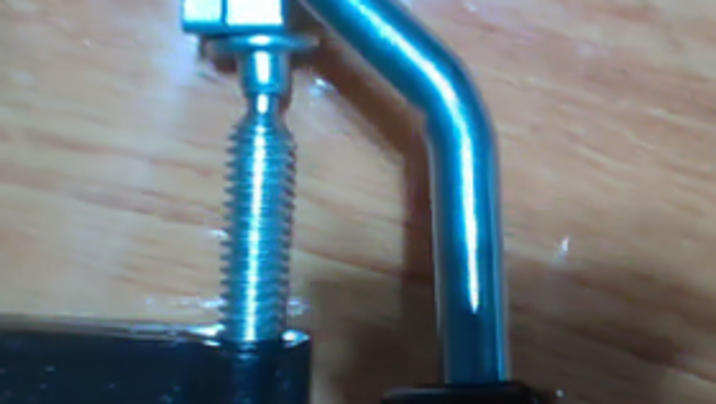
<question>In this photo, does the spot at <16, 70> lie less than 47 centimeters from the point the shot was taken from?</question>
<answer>Yes</answer>
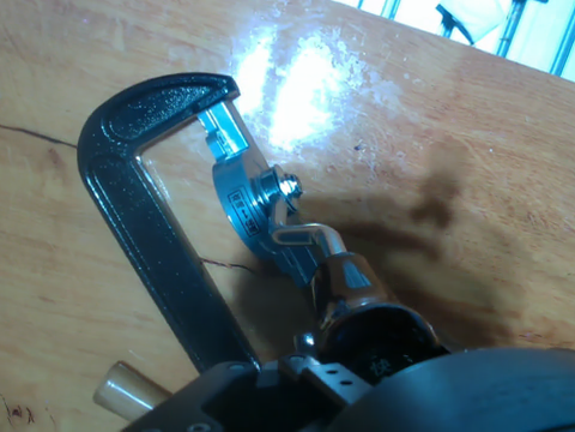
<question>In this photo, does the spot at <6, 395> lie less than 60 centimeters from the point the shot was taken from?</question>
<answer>Yes</answer>
